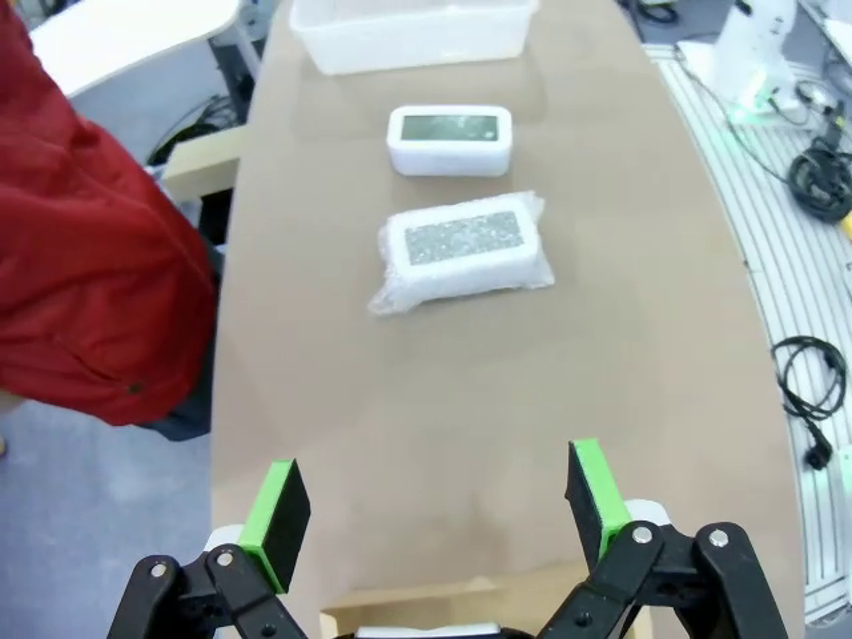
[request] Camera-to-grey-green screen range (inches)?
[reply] 20.0
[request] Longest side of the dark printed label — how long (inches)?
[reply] 4.2
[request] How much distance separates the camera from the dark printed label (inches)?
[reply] 17.5
